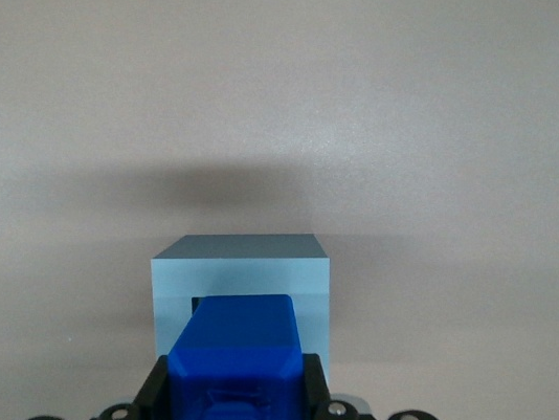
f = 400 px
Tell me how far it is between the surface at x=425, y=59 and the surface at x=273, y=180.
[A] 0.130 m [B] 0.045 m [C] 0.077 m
A

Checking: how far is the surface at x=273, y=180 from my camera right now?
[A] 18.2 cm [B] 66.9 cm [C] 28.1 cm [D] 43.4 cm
C

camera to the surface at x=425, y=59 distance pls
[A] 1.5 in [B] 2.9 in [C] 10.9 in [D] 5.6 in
C

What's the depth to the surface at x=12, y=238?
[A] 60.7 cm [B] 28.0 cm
B

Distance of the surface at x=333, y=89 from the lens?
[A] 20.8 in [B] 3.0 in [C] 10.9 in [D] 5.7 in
C

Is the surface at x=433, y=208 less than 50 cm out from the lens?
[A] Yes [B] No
A

